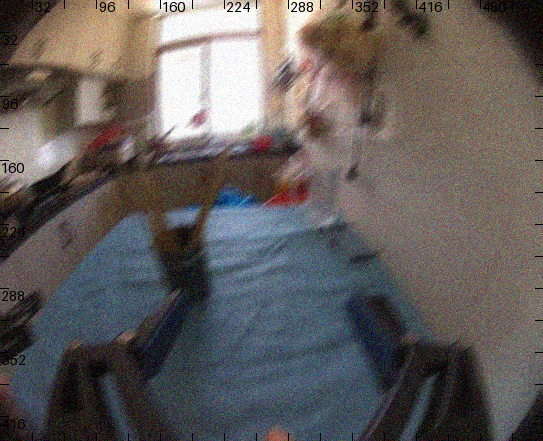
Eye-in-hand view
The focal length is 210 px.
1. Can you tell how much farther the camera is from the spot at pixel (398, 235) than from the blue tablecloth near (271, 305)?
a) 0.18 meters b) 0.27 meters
a) 0.18 meters
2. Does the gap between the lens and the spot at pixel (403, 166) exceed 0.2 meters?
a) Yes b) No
a) Yes
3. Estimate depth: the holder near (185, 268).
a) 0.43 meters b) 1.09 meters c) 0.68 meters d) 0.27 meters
d) 0.27 meters
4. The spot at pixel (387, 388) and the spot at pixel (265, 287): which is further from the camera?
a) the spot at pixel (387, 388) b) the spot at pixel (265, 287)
b) the spot at pixel (265, 287)
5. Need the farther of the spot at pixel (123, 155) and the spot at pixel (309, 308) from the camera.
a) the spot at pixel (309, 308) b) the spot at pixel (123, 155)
b) the spot at pixel (123, 155)
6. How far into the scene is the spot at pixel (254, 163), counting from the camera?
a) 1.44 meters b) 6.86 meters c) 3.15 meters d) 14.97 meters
a) 1.44 meters
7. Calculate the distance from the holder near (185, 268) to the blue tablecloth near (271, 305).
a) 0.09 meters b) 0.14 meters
b) 0.14 meters
